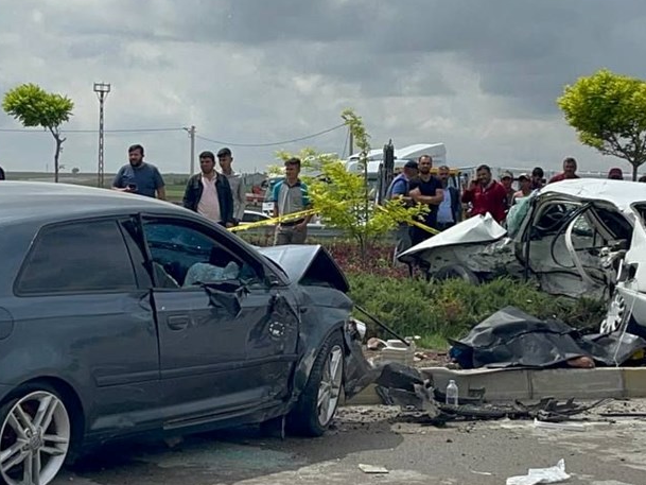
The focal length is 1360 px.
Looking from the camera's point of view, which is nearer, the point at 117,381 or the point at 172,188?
the point at 117,381

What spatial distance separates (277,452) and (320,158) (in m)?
9.53

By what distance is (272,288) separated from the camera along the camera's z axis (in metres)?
8.20

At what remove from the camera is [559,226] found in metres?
13.5

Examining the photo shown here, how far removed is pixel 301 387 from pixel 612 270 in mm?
4758

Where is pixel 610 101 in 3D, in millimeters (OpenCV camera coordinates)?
(9017, -4423, 42654)

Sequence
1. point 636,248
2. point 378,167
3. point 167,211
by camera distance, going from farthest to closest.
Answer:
point 378,167, point 636,248, point 167,211

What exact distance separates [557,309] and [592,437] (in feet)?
12.1

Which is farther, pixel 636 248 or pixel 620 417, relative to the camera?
pixel 636 248

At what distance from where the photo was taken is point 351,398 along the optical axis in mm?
9764

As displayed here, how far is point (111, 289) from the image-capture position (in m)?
7.05

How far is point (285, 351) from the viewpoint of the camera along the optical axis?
8.17m

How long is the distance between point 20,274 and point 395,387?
12.8 ft

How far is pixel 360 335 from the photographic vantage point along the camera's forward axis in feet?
31.1

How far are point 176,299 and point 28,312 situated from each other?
3.52ft

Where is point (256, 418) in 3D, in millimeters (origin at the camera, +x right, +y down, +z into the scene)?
(-395, 1042, 8021)

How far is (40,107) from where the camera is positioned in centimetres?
4910

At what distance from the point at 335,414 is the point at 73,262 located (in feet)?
9.15

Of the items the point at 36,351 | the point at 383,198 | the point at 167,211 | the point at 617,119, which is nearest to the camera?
the point at 36,351

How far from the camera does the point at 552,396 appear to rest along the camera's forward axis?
10544 mm

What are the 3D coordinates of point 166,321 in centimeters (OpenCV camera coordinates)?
(-84, 42, 725)

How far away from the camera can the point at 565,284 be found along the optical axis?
13.3m

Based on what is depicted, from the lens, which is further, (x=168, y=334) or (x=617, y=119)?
(x=617, y=119)
